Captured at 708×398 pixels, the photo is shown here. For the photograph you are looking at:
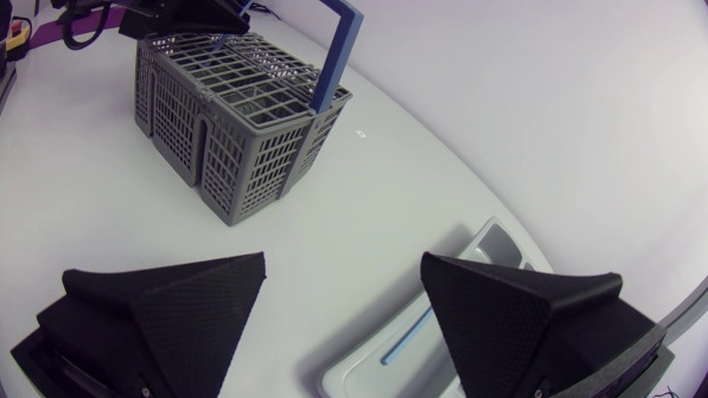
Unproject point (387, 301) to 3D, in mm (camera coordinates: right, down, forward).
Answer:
(35, 108, 269)

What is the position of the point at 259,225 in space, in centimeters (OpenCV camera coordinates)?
(-9.5, 2.7, 25.8)

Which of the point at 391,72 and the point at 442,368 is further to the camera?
the point at 391,72

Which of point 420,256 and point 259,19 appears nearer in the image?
point 420,256

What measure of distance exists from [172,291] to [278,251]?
0.680ft

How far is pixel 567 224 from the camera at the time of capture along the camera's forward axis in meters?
0.523

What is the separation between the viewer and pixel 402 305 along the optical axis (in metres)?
0.274

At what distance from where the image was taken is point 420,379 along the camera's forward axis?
0.707 ft

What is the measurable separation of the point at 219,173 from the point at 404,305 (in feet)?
0.746

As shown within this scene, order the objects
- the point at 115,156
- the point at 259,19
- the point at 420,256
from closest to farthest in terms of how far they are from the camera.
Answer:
the point at 115,156, the point at 420,256, the point at 259,19

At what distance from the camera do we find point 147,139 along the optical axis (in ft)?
0.808

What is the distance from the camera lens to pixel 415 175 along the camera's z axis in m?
0.469

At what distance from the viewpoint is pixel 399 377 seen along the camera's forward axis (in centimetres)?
21.1

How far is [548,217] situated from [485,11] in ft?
1.749

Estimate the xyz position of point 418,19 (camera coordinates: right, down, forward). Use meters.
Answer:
(0.173, -0.472, 0.584)

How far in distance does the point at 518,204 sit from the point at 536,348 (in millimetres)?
675

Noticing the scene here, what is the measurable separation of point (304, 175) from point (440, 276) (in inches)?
10.77

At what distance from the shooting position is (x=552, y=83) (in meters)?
0.452

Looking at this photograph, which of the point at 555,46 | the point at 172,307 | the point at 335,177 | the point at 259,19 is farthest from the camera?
the point at 259,19

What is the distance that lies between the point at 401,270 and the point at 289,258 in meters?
0.133

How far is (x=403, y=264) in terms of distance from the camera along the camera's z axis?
315 mm

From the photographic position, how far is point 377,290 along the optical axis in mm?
273
